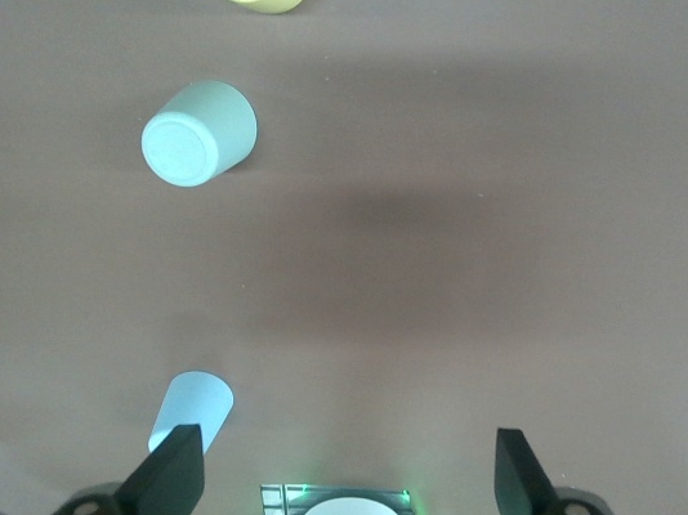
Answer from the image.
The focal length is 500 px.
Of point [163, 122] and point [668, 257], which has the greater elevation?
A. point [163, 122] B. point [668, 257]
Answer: A. point [163, 122]
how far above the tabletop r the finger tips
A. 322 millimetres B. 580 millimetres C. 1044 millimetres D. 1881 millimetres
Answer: A. 322 millimetres
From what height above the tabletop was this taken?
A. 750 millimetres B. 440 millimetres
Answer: B. 440 millimetres
